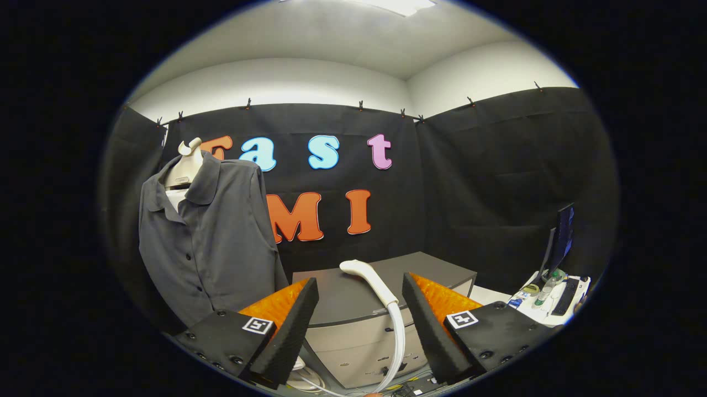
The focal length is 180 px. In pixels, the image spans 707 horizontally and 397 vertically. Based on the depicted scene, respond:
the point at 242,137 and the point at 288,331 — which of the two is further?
the point at 242,137

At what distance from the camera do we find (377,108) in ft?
4.740

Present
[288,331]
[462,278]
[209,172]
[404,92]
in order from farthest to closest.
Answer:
1. [404,92]
2. [462,278]
3. [209,172]
4. [288,331]

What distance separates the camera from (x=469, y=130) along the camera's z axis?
3.431 ft

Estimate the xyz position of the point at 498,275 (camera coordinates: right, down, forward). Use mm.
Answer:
(969, 554, 882)

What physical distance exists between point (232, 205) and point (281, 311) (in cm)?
36.8

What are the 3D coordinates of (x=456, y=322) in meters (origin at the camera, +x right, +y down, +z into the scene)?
(0.048, 0.066, 0.061)

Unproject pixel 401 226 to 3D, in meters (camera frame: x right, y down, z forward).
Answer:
(0.350, 0.191, 1.437)

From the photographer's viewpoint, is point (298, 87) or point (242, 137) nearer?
point (242, 137)

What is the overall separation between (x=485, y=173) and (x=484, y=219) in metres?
0.359

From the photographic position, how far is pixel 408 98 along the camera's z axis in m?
1.629

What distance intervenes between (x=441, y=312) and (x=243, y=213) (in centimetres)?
42.4

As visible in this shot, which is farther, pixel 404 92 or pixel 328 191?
pixel 404 92

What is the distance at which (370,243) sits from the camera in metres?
1.309

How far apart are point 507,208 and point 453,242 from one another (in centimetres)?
53.2

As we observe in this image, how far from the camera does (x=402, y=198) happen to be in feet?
4.717

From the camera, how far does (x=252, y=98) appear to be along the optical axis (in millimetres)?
966

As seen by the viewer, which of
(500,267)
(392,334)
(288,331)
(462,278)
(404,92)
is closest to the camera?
(288,331)

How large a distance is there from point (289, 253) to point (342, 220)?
0.432 metres

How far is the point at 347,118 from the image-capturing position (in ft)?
4.037

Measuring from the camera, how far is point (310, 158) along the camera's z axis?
1.098m

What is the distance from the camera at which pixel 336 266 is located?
117.5cm

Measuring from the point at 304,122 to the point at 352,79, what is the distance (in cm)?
85.5
